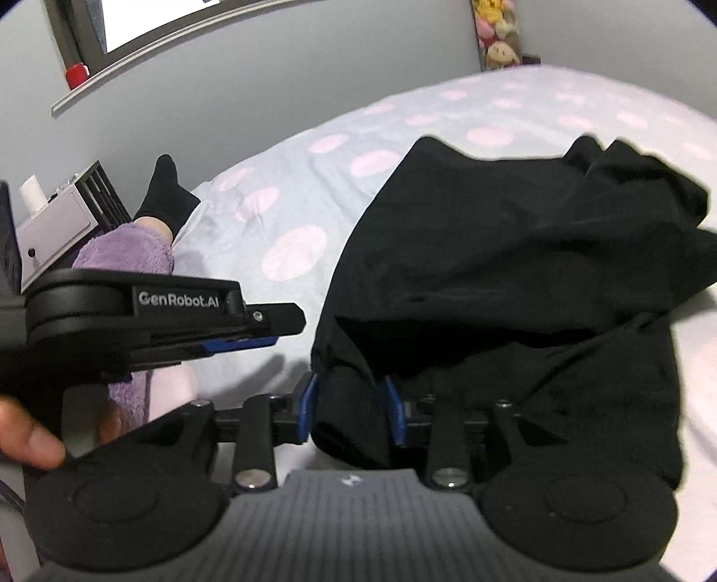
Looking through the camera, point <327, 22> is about one hundred four centimetres away.
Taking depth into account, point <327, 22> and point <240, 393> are one hundred forty-nine centimetres apart.
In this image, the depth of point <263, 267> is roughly thirty-two centimetres.
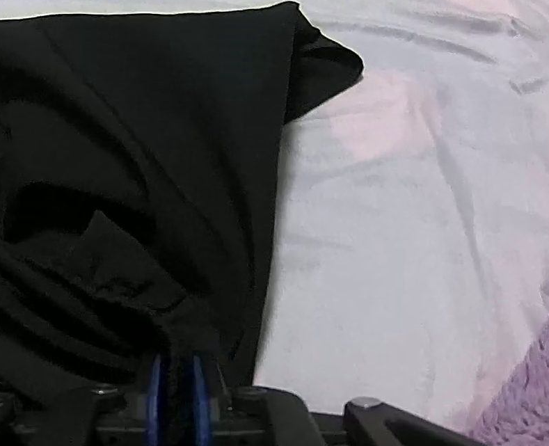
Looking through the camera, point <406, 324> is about twenty-two centimetres away.
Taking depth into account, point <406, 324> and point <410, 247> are four centimetres apart.
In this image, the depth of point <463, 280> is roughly twenty-three centimetres.
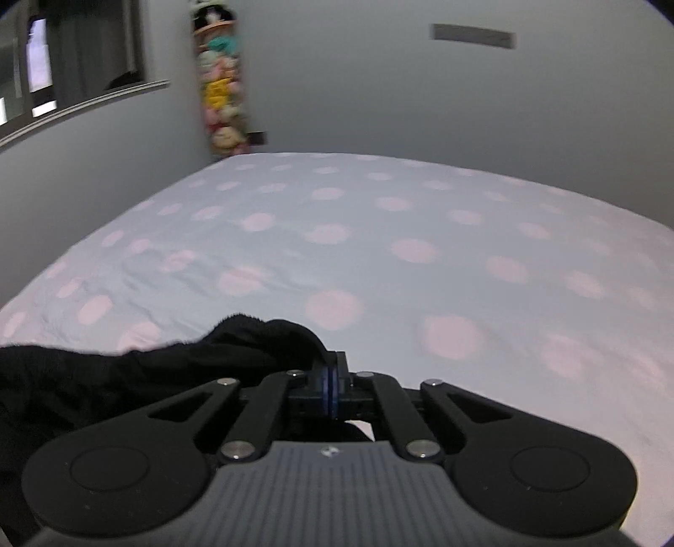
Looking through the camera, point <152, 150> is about one hundred thirty-one centimetres away.
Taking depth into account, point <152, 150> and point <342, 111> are ninety-nine centimetres apart.
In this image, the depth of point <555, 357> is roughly thirty centimetres.
